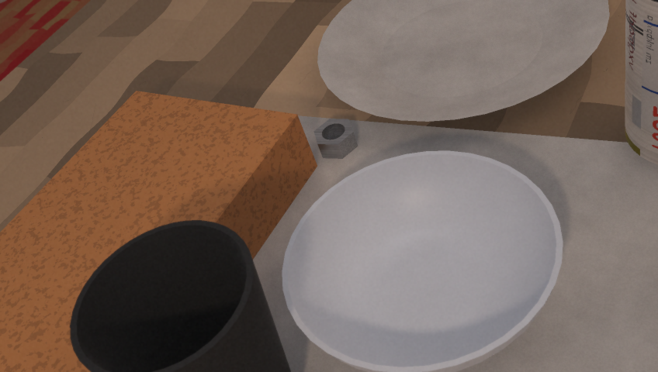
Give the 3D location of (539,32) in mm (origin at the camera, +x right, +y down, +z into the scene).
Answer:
(153, -112, 532)

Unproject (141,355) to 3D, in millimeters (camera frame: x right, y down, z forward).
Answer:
(-89, 81, 349)

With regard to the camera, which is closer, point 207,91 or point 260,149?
point 260,149

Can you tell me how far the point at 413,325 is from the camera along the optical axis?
0.384 metres

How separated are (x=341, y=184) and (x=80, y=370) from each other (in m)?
0.170

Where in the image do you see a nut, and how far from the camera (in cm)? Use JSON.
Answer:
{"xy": [335, 139], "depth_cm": 49.4}

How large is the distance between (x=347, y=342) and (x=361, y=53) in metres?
0.266

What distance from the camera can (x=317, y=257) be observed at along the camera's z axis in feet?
1.343

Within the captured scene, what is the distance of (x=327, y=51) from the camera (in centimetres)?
56.2

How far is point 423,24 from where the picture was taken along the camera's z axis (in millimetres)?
581

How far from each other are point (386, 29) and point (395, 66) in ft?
0.162

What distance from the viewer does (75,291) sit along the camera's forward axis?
407 mm

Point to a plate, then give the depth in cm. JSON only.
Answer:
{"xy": [455, 53], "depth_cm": 54.2}

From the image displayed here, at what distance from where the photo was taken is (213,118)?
48.8 centimetres

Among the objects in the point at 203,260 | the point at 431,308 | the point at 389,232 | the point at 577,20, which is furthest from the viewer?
the point at 577,20

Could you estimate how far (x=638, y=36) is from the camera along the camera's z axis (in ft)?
1.209

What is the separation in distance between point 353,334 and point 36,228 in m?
0.215

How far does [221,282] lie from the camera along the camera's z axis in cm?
35.5

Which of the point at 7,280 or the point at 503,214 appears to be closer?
the point at 503,214
